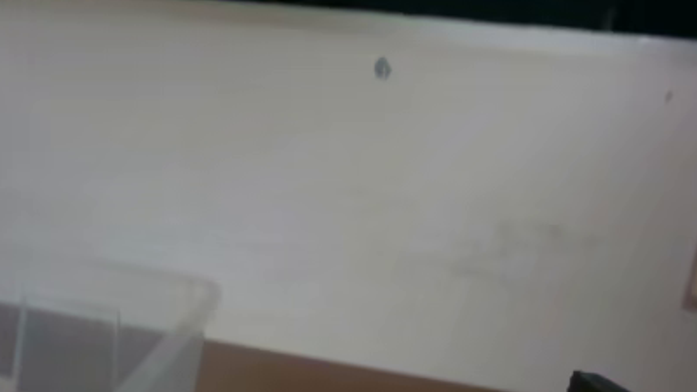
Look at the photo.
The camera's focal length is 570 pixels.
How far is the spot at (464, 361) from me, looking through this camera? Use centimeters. Looks like 65.5 cm.
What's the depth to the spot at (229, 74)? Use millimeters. Roughly 598 mm.
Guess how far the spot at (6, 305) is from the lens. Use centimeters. Close to 47.0 cm.
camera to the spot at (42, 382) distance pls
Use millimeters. 481 mm from the camera.
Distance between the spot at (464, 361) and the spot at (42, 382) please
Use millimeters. It's about 442 mm.
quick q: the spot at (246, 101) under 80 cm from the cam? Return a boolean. true
